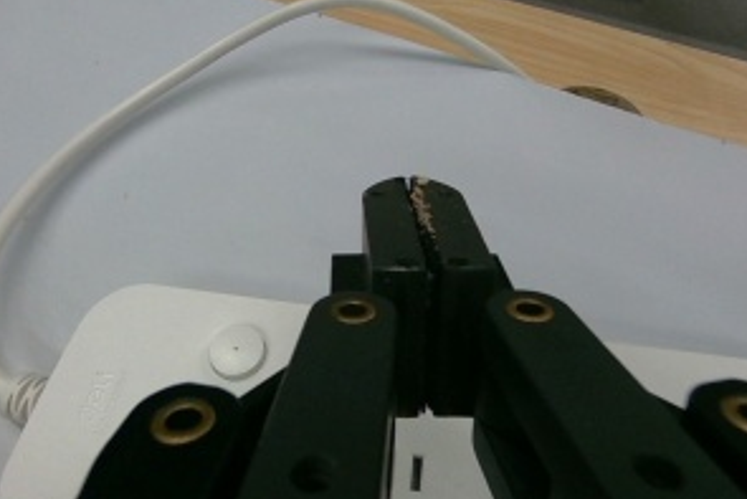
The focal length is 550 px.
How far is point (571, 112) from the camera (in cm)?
24.5
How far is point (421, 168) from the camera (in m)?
0.228
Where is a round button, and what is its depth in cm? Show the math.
Pixel: (239, 350)
Edge pixels: (208, 352), (264, 352)
Size in the image = 264 - 208 = 56 px
Physical size ~ 1.5 cm
Depth = focal length * physical size / size in the image = 550 * 1.5 / 56 = 14.7 cm
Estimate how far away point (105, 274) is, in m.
0.199
